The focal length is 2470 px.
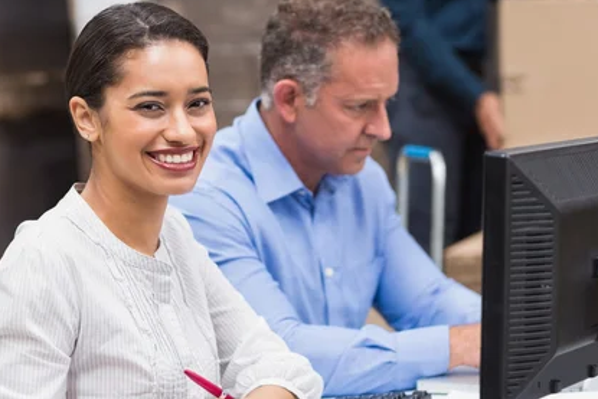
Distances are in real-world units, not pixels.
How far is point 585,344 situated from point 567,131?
12.0ft

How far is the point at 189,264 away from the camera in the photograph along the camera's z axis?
12.1ft

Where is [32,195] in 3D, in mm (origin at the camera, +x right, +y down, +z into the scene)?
(-895, -14, 8271)

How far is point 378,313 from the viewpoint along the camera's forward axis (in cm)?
543

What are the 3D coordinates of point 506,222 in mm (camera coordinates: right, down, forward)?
(252, 28, 2998)

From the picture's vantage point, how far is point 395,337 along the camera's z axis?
4.27 meters

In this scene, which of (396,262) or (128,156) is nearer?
(128,156)

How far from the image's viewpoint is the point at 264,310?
434cm

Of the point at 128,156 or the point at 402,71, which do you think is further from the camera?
the point at 402,71

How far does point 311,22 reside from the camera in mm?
4831

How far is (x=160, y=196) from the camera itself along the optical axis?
3517 mm

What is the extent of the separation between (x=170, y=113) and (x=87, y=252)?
9.3 inches

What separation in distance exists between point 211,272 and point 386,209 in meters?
1.32

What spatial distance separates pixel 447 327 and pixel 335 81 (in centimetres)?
65

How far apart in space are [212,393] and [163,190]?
290 millimetres

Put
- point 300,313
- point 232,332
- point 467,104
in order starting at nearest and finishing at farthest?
1. point 232,332
2. point 300,313
3. point 467,104

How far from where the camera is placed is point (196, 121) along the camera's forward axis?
348 centimetres

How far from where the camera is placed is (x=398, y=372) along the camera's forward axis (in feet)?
13.8

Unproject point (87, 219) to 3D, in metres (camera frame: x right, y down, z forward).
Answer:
(-0.29, 0.03, 3.40)

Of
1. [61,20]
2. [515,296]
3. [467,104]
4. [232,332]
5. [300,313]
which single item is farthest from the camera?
[61,20]

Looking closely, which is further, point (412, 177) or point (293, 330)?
point (412, 177)

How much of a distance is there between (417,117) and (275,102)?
243cm

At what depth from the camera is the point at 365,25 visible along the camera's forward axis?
4778 millimetres
